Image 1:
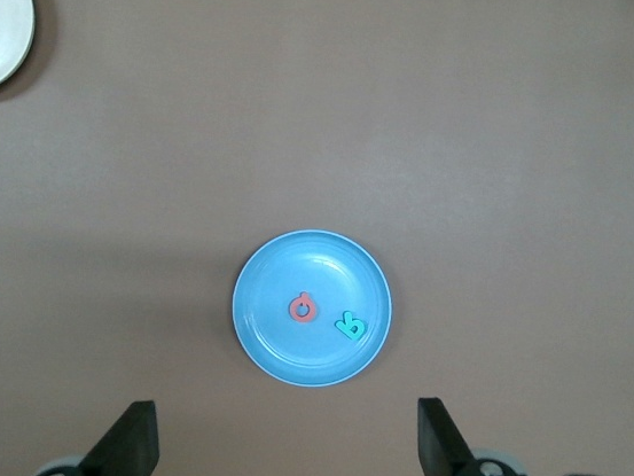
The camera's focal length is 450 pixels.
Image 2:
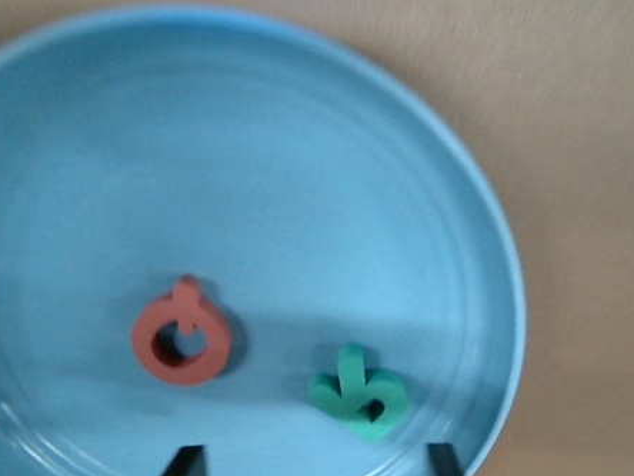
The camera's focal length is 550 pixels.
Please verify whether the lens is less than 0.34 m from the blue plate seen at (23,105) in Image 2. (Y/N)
Y.
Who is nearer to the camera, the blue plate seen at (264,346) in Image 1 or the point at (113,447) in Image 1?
It's the point at (113,447) in Image 1.
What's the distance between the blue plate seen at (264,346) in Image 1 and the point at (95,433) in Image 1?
Straight line: 0.261 m.
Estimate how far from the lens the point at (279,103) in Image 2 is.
About 0.162 m from the camera.
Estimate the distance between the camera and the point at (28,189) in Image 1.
Maybe 0.573 m.
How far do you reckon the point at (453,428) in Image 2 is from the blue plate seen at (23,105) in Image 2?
Just about 0.167 m.
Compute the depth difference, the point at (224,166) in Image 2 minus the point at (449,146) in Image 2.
It's 0.024 m deeper.
